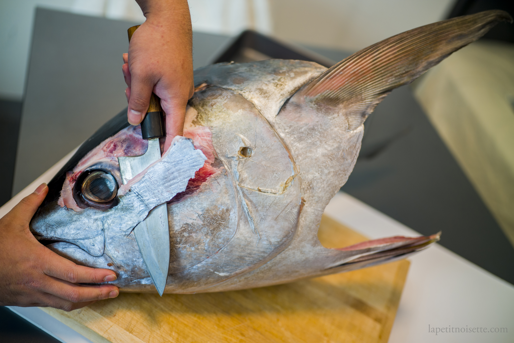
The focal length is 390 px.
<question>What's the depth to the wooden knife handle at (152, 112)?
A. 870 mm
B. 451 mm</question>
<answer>B.</answer>
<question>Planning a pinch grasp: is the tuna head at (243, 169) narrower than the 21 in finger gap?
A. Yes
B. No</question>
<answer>A.</answer>
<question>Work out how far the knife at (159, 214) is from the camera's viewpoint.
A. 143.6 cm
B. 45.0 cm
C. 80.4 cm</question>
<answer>B.</answer>
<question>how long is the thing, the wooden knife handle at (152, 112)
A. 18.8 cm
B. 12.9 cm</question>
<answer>B.</answer>
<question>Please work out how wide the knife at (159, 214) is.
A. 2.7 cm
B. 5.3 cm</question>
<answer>B.</answer>
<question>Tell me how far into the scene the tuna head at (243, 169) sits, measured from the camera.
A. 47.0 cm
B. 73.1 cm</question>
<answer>A.</answer>
